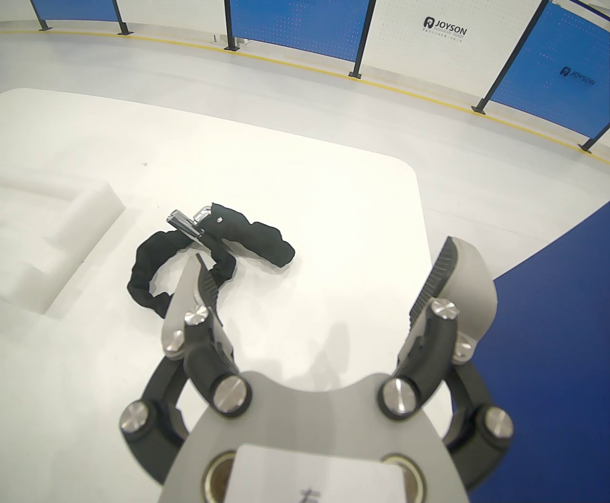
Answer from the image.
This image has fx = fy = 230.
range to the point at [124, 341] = 21.9 centimetres
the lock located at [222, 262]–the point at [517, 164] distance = 265.1 centimetres
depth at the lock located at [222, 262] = 26.1 centimetres
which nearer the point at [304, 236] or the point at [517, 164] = The point at [304, 236]
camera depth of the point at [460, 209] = 143.6 centimetres
